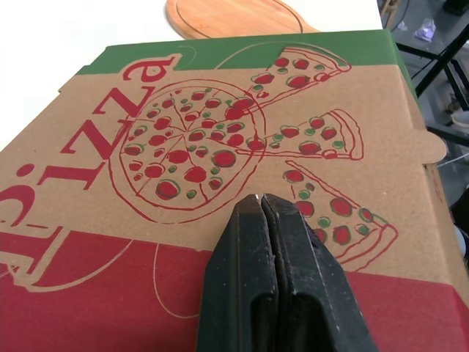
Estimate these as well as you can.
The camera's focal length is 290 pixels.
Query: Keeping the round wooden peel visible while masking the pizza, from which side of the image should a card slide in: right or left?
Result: right
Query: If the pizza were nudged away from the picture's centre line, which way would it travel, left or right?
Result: right
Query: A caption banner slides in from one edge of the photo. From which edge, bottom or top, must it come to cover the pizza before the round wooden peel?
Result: bottom
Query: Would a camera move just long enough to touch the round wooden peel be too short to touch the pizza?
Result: no
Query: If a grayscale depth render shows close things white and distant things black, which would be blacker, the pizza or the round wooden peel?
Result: the round wooden peel
